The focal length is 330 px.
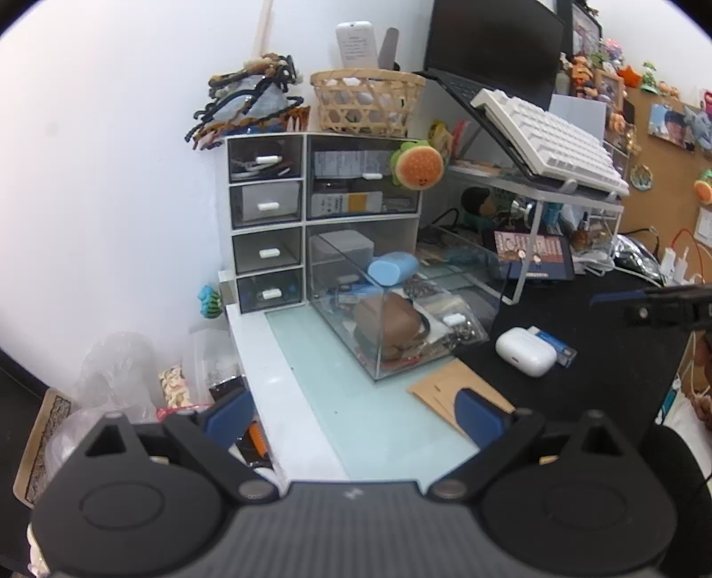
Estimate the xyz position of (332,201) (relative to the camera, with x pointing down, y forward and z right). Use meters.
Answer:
(-0.114, 0.320, -0.022)

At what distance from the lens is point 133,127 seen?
0.30 meters

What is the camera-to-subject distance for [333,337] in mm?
312

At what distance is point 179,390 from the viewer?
432 mm

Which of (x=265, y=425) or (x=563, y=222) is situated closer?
(x=265, y=425)

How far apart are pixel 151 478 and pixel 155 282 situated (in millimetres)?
436

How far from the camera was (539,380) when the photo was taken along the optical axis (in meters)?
0.26

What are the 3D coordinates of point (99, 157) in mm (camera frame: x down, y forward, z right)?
(-202, 292, -329)

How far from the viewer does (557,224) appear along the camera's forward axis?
1.880 ft

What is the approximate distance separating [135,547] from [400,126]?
346mm

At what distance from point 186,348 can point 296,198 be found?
280 mm

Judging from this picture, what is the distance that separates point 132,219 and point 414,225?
36.9cm

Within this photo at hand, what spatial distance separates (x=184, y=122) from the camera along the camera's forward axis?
1.062ft

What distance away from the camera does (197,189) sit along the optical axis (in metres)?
0.38

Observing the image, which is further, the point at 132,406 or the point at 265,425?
the point at 132,406

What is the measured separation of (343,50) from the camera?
0.986ft

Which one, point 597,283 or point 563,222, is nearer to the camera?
point 597,283

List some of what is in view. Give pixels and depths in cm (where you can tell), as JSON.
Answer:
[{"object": "white earbud case", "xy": [524, 351], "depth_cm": 26.2}, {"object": "clear plastic drawer", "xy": [378, 351]}, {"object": "brown envelope", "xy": [453, 390]}, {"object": "small blue-white packet", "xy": [560, 347], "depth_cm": 28.6}, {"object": "blue tube", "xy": [391, 268], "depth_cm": 30.4}, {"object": "brown pouch", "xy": [391, 323], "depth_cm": 24.5}]
